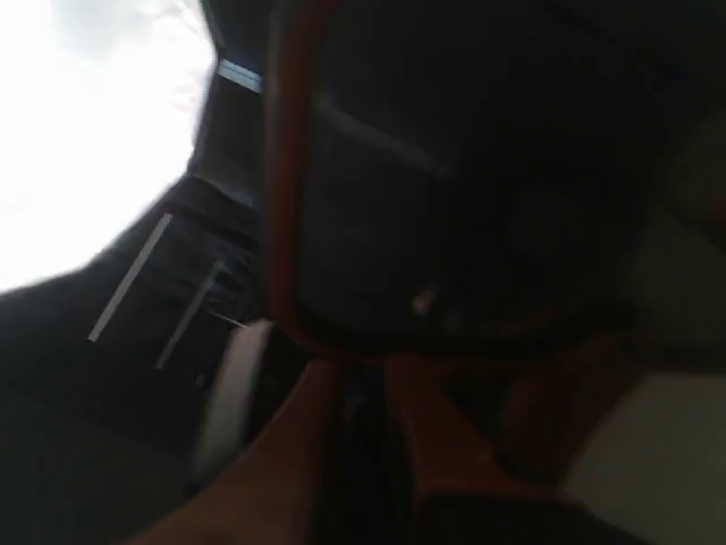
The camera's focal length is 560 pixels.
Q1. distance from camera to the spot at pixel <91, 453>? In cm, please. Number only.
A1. 130.5

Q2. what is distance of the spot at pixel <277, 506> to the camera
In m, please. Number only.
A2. 0.067

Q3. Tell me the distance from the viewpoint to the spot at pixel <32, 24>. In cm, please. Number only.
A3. 80.5

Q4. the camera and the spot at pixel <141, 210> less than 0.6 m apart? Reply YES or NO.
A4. NO

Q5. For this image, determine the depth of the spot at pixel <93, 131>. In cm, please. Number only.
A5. 98.9

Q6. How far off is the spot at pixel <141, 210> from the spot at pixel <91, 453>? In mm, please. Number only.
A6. 586

